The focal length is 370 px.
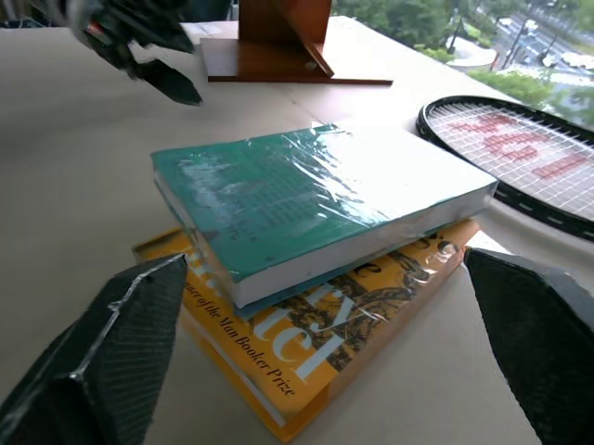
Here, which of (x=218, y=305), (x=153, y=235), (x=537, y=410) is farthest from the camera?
(x=153, y=235)

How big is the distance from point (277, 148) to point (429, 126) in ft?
0.786

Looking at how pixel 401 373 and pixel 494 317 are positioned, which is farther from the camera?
pixel 401 373

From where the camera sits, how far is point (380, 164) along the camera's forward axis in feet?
0.890

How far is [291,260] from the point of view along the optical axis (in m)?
0.179

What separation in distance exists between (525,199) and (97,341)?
36.0 cm

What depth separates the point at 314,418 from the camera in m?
0.177

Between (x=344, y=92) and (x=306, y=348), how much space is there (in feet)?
1.434

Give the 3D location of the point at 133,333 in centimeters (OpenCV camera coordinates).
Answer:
(-3.0, 2.1, 7.0)

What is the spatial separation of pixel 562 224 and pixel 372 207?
20.3 centimetres

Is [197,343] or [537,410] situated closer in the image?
[537,410]

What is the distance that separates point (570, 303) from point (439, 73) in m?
0.670

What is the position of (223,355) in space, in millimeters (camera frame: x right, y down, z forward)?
(-33, 64, 175)

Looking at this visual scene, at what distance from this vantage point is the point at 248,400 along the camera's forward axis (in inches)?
6.65

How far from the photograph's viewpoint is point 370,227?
207 millimetres

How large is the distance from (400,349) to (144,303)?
18.0cm

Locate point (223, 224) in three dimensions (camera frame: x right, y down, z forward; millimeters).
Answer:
(-36, 1, 194)

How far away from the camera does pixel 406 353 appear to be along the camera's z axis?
0.213 metres

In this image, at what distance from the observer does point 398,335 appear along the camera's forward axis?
0.735 feet

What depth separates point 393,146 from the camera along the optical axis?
0.986 ft

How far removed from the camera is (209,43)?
1.968 ft

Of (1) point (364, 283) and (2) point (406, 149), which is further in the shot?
(2) point (406, 149)

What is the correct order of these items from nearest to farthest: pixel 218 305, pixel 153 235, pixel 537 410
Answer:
pixel 537 410 → pixel 218 305 → pixel 153 235
